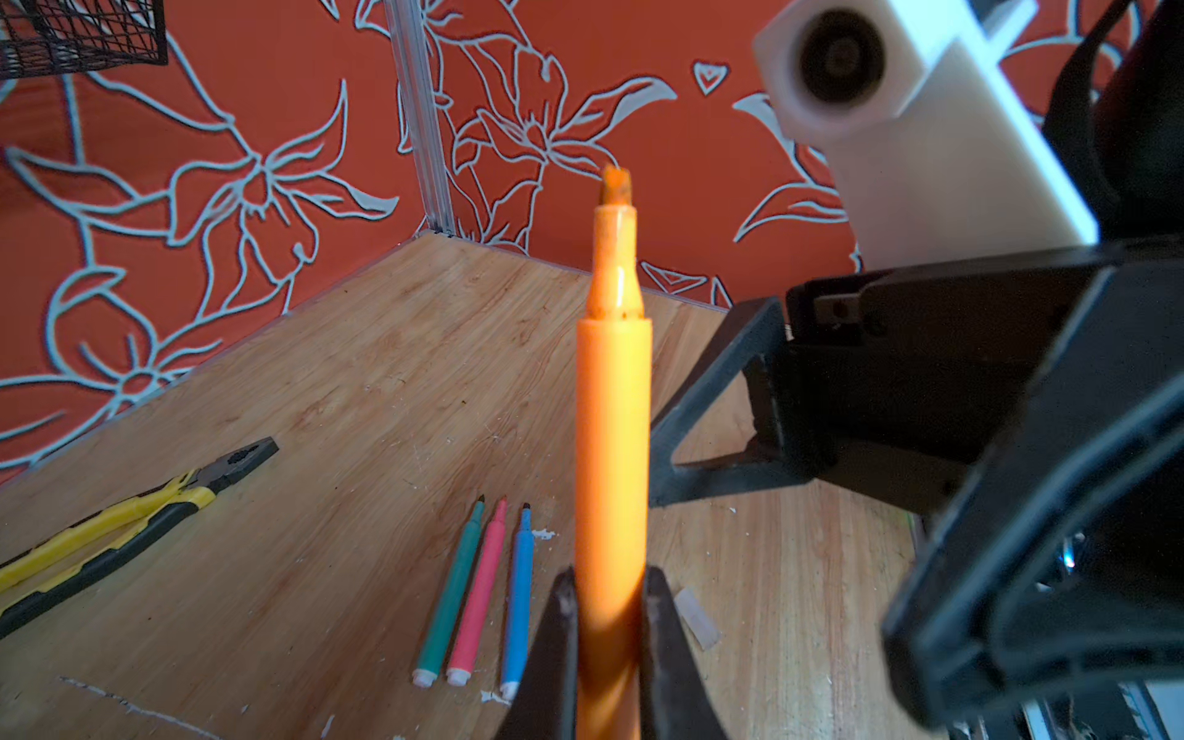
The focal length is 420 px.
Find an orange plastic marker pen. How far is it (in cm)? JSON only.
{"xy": [614, 332], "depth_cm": 7.4}
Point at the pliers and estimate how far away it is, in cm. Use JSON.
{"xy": [187, 494], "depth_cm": 32.4}
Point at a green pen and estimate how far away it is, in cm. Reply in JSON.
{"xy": [429, 664], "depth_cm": 25.7}
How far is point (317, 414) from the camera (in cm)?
41.2
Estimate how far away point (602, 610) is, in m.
0.079
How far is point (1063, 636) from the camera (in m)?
0.061
